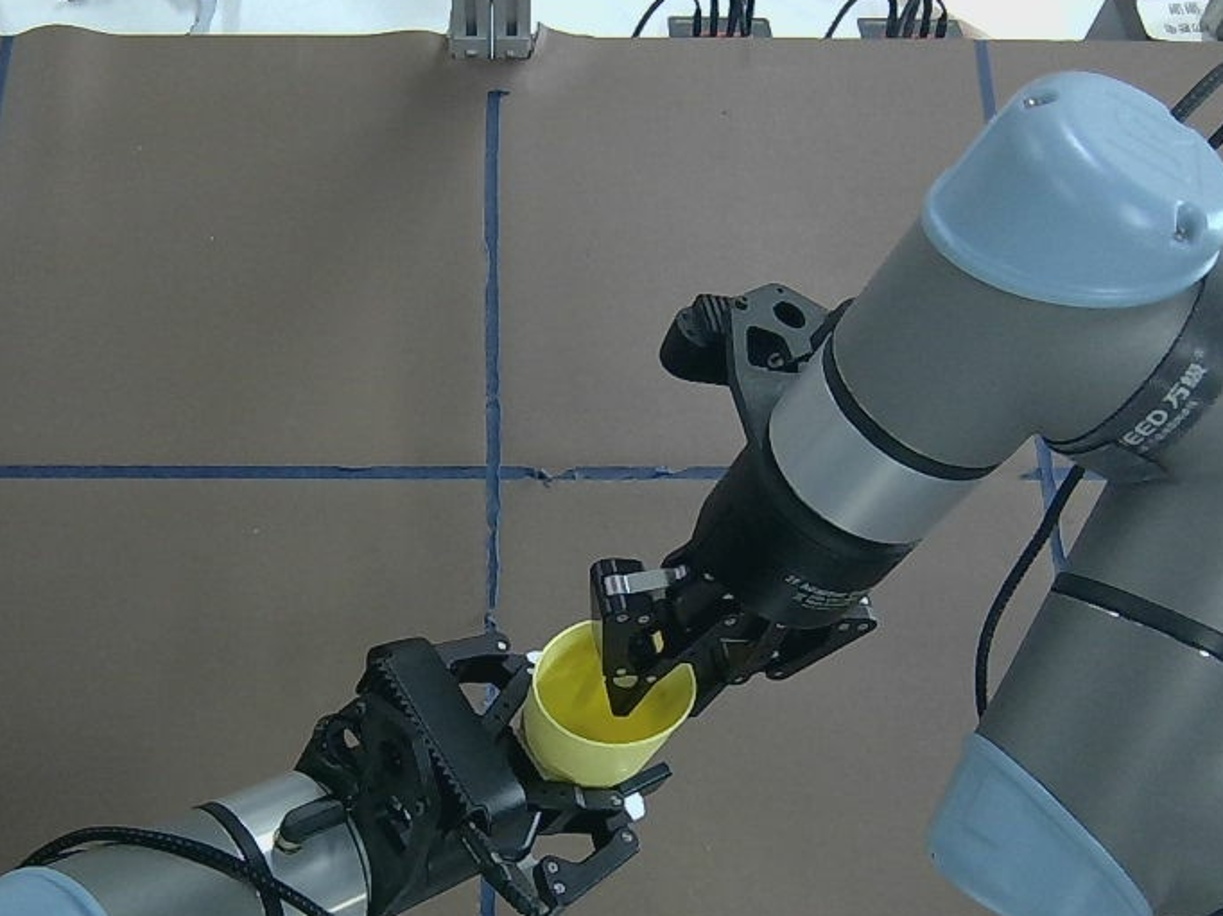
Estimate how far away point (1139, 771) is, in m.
0.389
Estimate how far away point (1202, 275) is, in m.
0.366
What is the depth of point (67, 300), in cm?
94.2
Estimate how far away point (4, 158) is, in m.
0.985
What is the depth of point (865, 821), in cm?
81.0
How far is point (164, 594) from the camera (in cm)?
86.2
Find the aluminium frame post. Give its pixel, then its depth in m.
(488, 18), 0.990 m
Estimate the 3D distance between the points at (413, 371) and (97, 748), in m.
0.350
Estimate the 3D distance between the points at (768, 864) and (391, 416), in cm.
41.0
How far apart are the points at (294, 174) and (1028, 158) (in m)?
0.746
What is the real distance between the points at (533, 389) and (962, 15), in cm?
58.8
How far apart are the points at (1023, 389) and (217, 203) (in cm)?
75.3
